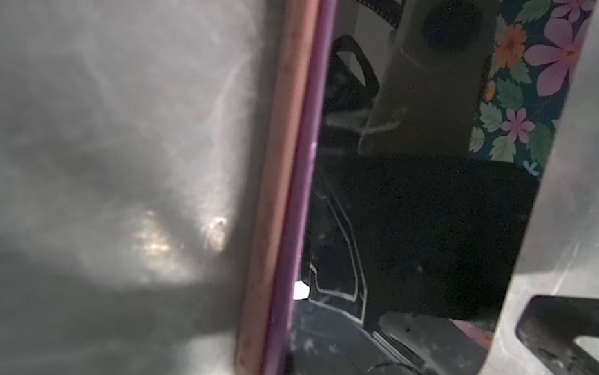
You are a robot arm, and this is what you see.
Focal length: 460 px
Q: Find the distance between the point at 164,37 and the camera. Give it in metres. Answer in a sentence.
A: In camera coordinates, the point at 164,37 has a depth of 0.075 meters.
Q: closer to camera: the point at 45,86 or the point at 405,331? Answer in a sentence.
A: Comparing the point at 45,86 and the point at 405,331, the smaller distance from the camera belongs to the point at 45,86.
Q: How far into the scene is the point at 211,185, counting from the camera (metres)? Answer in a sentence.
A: The point at 211,185 appears at a camera distance of 0.089 meters.
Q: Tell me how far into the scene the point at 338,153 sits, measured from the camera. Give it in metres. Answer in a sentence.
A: The photo places the point at 338,153 at a depth of 0.088 meters.
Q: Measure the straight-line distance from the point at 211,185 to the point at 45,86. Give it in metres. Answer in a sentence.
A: Between the point at 211,185 and the point at 45,86, the distance is 0.033 meters.
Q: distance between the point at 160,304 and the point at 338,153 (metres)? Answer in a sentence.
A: The Euclidean distance from the point at 160,304 to the point at 338,153 measures 0.046 meters.
